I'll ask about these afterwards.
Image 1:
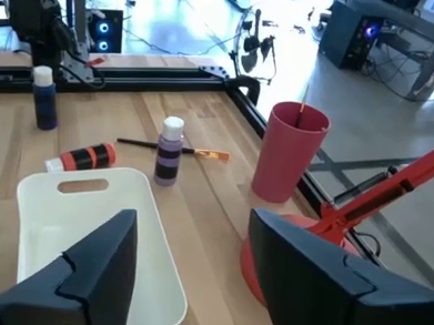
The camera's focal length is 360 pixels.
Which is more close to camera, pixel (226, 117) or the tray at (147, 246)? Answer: The tray at (147, 246).
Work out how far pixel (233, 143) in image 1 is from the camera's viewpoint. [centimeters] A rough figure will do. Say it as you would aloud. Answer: Sixty-four centimetres.
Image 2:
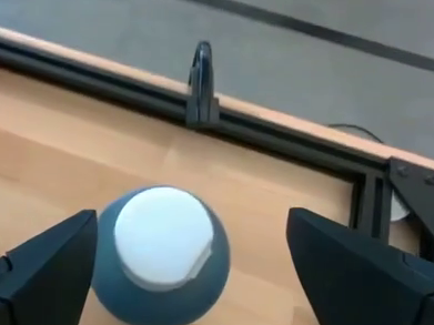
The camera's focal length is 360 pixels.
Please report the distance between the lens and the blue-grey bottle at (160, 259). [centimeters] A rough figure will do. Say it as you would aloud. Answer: Ten centimetres.
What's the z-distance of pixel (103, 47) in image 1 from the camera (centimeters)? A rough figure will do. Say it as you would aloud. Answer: Two hundred thirty-six centimetres.
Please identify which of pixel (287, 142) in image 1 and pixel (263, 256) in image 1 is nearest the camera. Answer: Pixel (263, 256) in image 1.
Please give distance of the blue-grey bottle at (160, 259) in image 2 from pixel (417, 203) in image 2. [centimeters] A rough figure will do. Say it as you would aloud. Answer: Twenty-three centimetres.
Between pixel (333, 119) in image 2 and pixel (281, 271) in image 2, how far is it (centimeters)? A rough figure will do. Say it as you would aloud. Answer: One hundred twenty-one centimetres.
